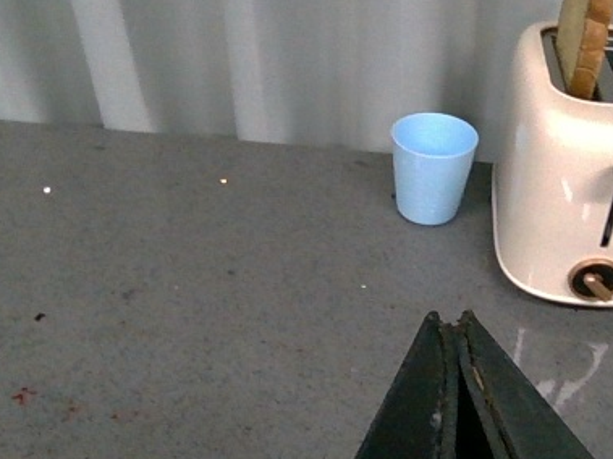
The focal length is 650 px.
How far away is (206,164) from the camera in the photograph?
70.4 cm

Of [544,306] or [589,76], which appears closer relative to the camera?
[589,76]

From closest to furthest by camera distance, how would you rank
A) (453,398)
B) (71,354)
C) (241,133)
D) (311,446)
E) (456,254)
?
(453,398), (311,446), (71,354), (456,254), (241,133)

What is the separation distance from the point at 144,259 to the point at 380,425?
525 millimetres

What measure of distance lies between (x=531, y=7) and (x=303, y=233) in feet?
0.999

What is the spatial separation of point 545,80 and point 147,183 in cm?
40.4

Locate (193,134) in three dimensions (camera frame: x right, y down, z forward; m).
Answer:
(-0.129, -0.110, 0.760)

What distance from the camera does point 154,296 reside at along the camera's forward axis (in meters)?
0.539

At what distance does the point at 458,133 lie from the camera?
59.4cm

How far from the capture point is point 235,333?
0.501 meters

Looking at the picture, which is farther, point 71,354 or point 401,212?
point 401,212

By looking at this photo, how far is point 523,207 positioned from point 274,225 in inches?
9.32

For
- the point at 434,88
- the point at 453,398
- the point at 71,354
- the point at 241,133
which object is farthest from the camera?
the point at 241,133

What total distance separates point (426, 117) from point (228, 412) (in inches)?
12.84

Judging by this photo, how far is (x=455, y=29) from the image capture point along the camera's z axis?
622mm

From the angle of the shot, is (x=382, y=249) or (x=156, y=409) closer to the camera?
(x=156, y=409)

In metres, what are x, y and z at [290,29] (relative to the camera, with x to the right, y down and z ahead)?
(-0.016, -0.203, 0.652)

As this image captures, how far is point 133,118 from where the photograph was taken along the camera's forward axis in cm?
74.6

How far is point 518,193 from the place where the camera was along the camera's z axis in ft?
1.569

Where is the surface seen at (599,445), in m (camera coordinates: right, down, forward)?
(0.189, 0.140, 0.404)

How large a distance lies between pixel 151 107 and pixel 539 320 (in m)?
0.475

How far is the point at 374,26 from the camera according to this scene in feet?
2.044

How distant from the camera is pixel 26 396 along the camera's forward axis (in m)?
0.463
